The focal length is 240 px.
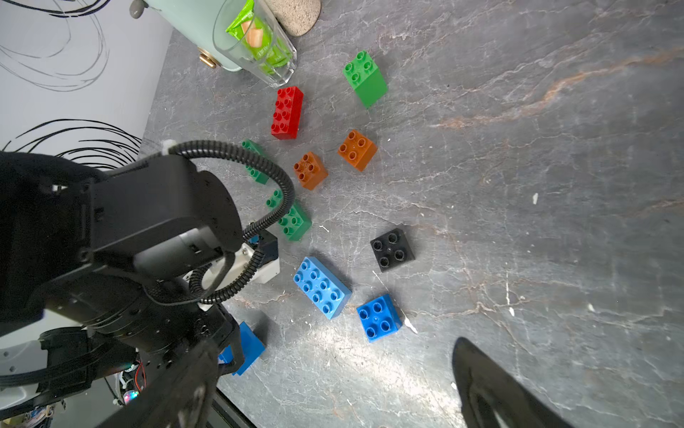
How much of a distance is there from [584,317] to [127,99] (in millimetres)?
880

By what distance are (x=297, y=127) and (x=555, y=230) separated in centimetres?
30.3

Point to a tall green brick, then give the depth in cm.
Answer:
(364, 79), 25.6 cm

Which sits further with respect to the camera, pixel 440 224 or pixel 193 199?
pixel 440 224

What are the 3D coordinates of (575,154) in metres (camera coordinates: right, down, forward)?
(0.194, -0.044, 0.192)

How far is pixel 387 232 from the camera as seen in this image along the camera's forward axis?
237mm

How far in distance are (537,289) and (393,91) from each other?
0.751ft

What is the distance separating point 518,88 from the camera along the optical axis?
0.218 m

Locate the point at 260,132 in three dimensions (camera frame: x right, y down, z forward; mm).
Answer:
(-117, -119, 379)

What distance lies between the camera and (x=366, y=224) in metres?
0.271

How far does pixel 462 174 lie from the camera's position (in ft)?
0.756

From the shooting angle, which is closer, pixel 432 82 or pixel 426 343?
pixel 426 343

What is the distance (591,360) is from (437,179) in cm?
16.8

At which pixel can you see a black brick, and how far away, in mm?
(392, 250), 232 mm

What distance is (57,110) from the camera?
0.513 meters

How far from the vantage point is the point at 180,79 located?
1.760 feet

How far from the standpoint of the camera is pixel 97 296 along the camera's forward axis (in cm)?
14.8

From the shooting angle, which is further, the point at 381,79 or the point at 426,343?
the point at 381,79

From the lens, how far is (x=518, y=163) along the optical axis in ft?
0.689

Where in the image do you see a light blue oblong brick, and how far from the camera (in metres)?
[321,288], 0.260 metres

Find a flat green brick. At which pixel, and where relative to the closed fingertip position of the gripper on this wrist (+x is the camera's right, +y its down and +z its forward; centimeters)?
[294,222], offset (-5.1, -4.0, 20.3)
